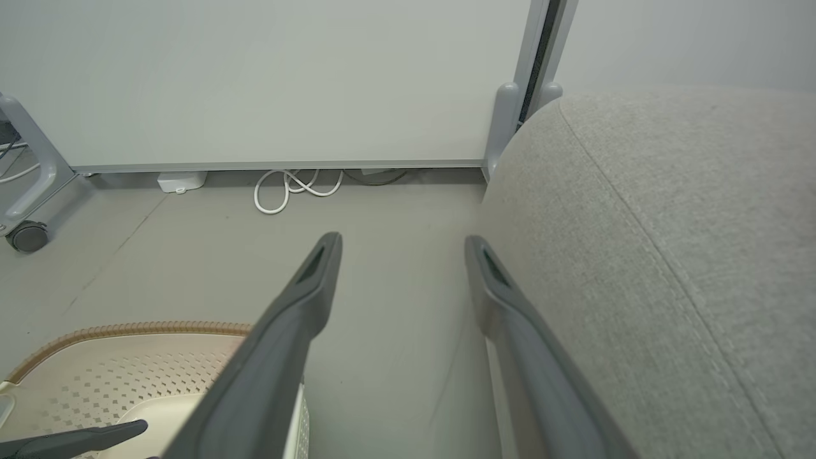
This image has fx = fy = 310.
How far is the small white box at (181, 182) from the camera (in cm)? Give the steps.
True size ≈ 9.9 cm
Edges: (158, 183), (204, 182)
Size in pixels = sqrt((204 - 158)^2 + (183 - 182)^2) = 46 px
Depth = focal length * true size / size in pixels = 310 * 9.9 / 46 = 66.7 cm
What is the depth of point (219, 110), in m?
0.584
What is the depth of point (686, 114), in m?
0.220
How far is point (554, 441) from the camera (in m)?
0.052
